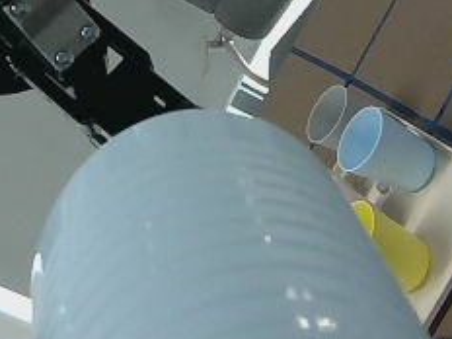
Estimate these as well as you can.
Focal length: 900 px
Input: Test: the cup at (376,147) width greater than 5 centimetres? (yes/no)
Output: Yes.
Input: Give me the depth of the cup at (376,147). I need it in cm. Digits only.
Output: 95.6
